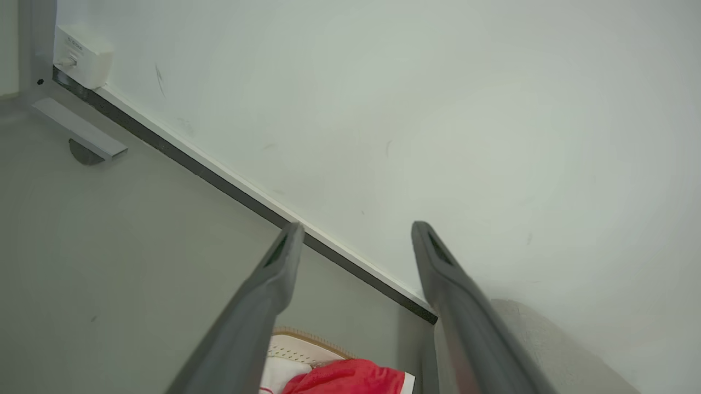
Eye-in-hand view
**Need the farther of the point at column 419, row 374 and the point at column 133, row 125 from the camera.**
The point at column 419, row 374

**In this picture, how far from the camera is the point at column 257, row 87?**
54.3 centimeters

**need distance the point at column 133, row 125 to the point at column 582, row 47**
93.1 centimeters

**please estimate depth for the point at column 538, row 179**
57.7 centimeters

**What's the depth to the point at column 582, row 47?**
43.5 centimeters

**How far into the scene is the point at column 587, row 343, counting from the camera?**
87.4 centimeters

**At what distance from the camera does the point at column 638, row 43 appear?**
41.7 centimeters

**Calculate the distance from the point at column 638, row 43 to the point at column 538, row 179.**
27.8 centimeters

